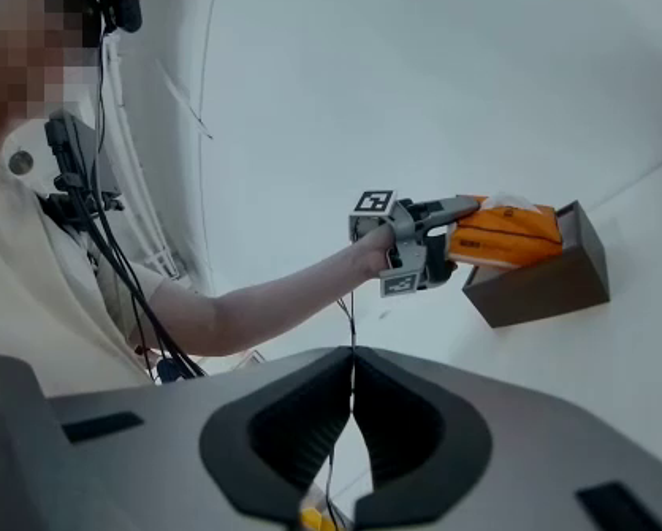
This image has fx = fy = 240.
[request] Camera distance of the container seen at x=547, y=284?
a: 17.1 cm
b: 27.3 cm
[reply] b
[request] Tell me the distance from the viewpoint to the spot at x=437, y=191.
a: 59.7 cm
b: 106.0 cm
[reply] a
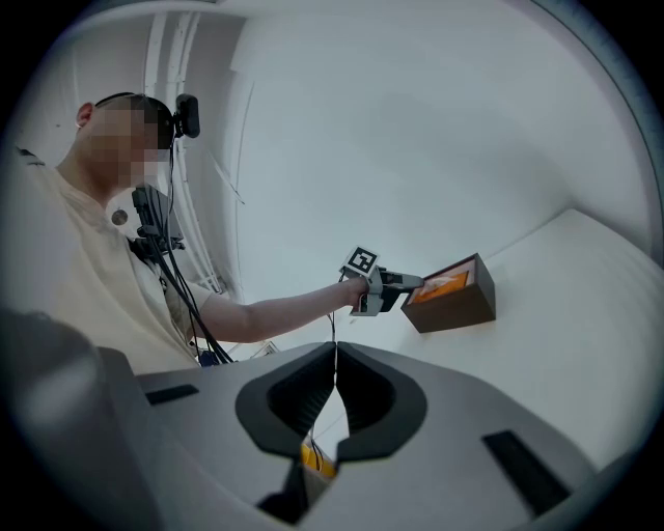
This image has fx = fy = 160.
[request] Camera distance of the container seen at x=461, y=306?
a: 20.1 cm
b: 28.8 cm
[reply] b
[request] Tell me the distance from the viewpoint to the spot at x=220, y=255.
a: 338.6 cm
b: 609.7 cm
c: 1097.8 cm
d: 188.1 cm
[reply] a
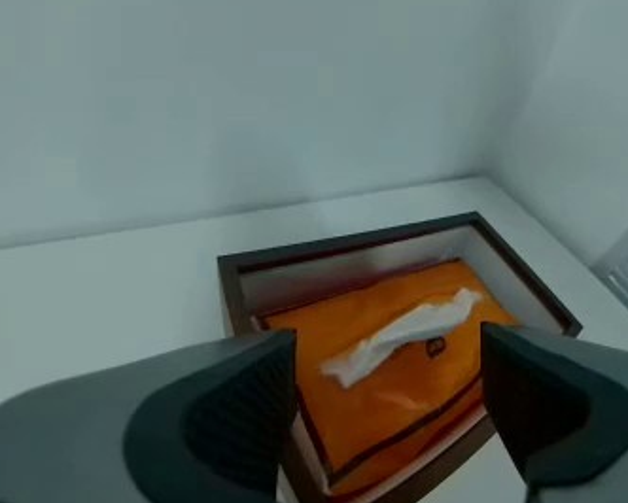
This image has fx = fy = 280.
[request] Camera distance of the dark brown box container seen at x=360, y=241?
a: 19.8 cm
b: 36.2 cm
c: 6.0 cm
d: 10.9 cm
[reply] a
[request] Tell me the distance from the viewpoint to the spot at x=252, y=34.
a: 33.4 cm
b: 20.0 cm
c: 55.8 cm
[reply] b
